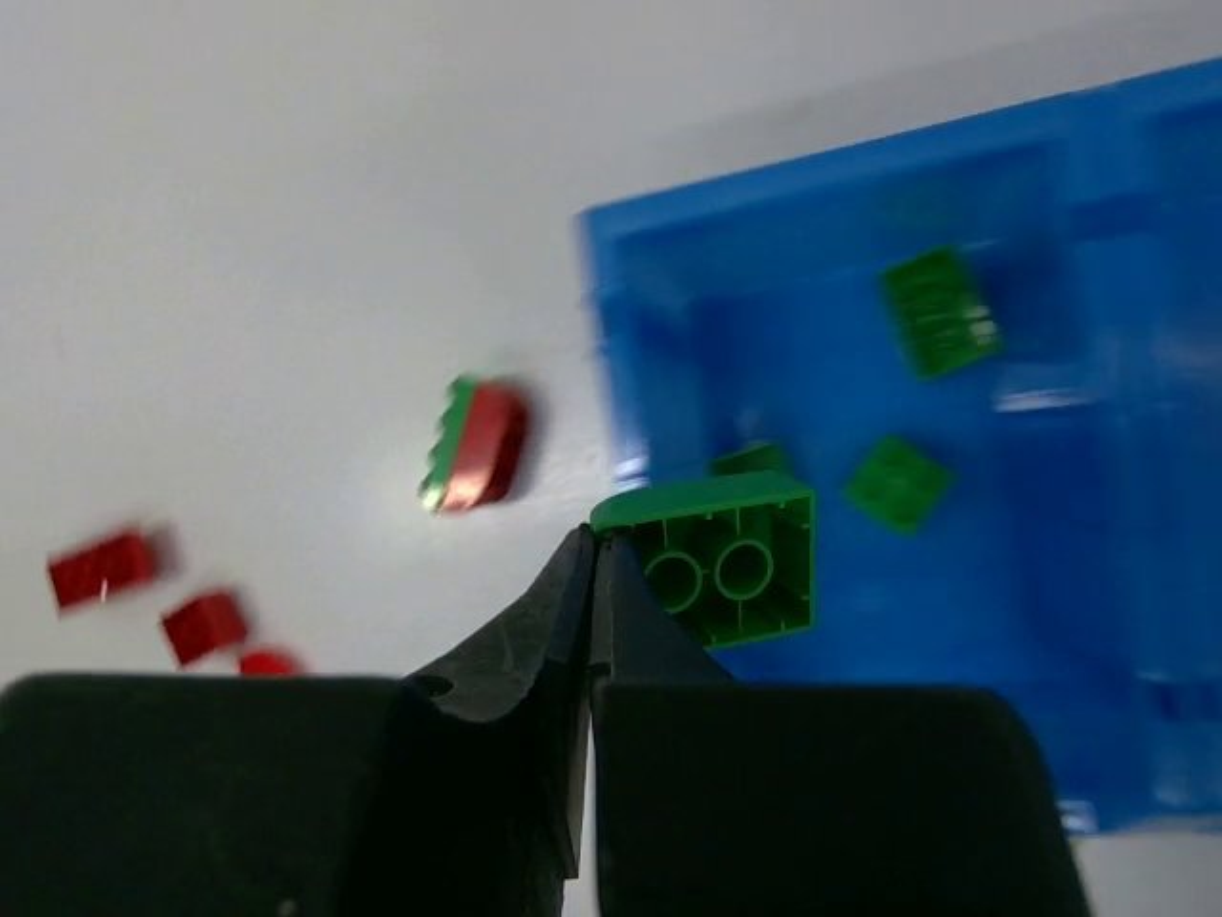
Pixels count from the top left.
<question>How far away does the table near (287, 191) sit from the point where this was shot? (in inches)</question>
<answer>15.5 inches.</answer>
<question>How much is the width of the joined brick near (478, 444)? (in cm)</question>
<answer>3.9 centimetres.</answer>
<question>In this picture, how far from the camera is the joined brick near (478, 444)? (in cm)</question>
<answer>33.7 centimetres.</answer>
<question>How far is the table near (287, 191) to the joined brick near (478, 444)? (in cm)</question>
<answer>18.4 centimetres.</answer>
